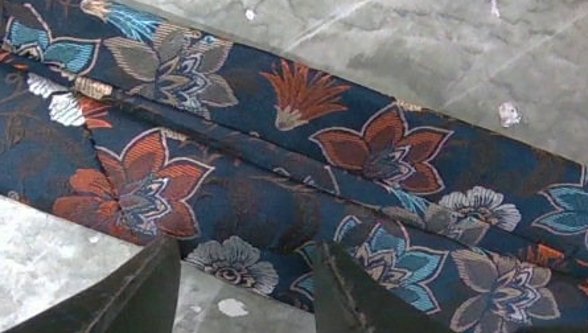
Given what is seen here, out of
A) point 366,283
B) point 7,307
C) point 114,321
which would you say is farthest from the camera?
point 7,307

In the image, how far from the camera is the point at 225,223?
0.144m

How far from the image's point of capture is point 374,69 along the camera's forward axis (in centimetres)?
15.4

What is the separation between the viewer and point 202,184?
0.142m

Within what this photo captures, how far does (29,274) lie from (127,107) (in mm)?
57

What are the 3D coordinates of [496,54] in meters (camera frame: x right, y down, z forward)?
(0.054, -0.030, 0.156)

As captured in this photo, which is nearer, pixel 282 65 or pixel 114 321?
pixel 114 321

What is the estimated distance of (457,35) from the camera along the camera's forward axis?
0.154m

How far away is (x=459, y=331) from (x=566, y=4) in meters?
0.091

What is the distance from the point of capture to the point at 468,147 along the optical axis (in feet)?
0.507

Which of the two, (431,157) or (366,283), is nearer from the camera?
(366,283)

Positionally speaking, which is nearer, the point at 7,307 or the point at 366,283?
the point at 366,283

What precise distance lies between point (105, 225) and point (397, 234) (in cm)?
7.6

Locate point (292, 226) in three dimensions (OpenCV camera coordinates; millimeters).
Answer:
(-1, 15, 146)

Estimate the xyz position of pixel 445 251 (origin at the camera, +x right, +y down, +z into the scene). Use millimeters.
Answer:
(40, 23, 155)

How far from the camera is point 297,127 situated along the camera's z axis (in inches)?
5.92

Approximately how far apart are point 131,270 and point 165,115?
0.151ft

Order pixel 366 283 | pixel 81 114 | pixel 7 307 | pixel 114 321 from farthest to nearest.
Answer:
pixel 7 307
pixel 81 114
pixel 366 283
pixel 114 321

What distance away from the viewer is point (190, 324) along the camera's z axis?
0.540 feet

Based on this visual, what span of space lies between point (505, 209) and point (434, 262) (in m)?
0.026

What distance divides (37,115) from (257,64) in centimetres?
5.4

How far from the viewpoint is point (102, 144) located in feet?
0.450

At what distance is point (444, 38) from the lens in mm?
154
